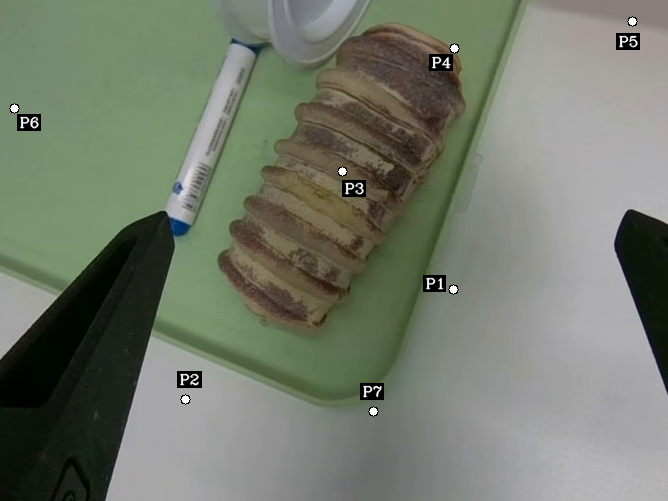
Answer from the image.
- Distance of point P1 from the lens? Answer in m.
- approximately 0.278 m
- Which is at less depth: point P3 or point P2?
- point P3
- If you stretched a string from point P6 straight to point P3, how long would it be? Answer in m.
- approximately 0.232 m
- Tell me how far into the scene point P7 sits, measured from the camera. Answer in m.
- approximately 0.275 m
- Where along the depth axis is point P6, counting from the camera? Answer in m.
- approximately 0.360 m
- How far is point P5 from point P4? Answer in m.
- approximately 0.087 m
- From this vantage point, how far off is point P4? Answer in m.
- approximately 0.302 m
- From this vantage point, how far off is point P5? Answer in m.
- approximately 0.286 m
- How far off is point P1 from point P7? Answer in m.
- approximately 0.070 m
